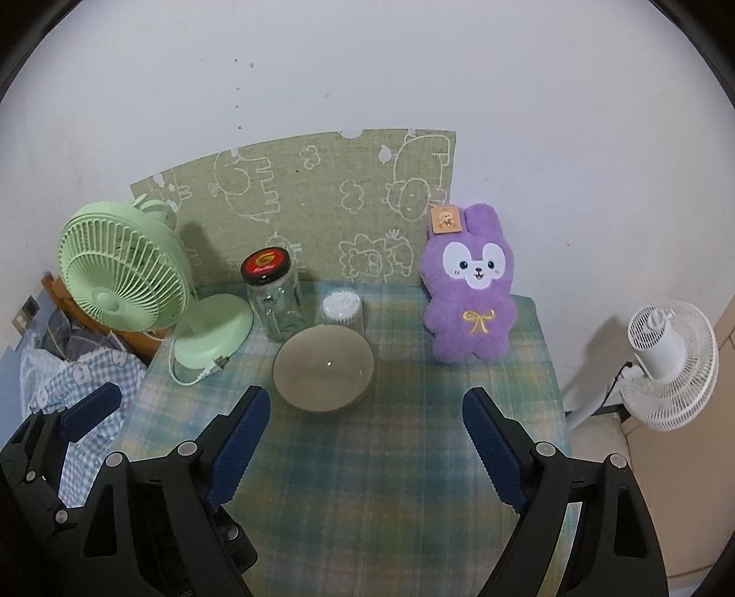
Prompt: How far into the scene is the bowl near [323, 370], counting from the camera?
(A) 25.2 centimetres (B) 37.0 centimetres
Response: (B) 37.0 centimetres

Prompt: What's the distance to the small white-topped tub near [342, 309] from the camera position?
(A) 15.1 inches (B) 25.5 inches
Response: (A) 15.1 inches

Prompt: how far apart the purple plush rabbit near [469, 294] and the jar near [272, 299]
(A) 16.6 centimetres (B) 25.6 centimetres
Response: (B) 25.6 centimetres

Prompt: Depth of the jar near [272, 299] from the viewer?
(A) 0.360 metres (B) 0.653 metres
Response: (A) 0.360 metres

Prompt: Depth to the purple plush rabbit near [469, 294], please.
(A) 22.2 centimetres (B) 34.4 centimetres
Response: (B) 34.4 centimetres

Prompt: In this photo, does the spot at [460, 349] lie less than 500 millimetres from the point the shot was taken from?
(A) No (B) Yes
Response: (B) Yes

